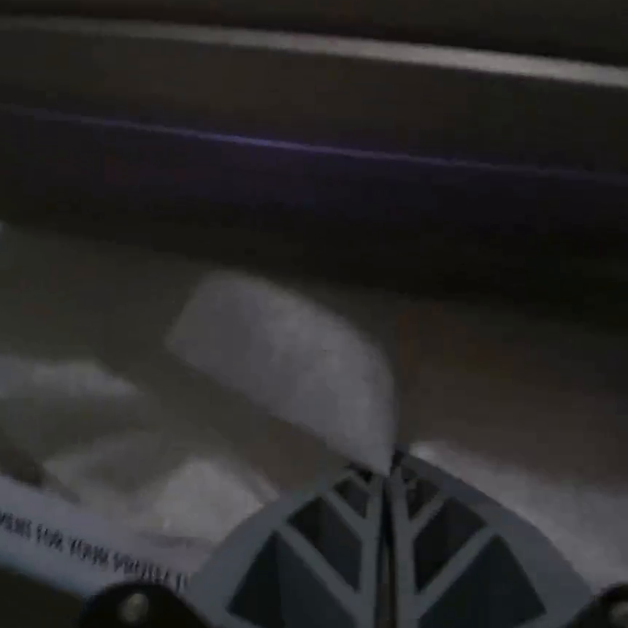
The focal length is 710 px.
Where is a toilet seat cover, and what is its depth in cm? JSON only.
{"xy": [290, 354], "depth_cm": 12.7}
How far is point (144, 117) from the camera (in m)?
0.100
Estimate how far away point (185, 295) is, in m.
0.129
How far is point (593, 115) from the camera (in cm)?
8.4
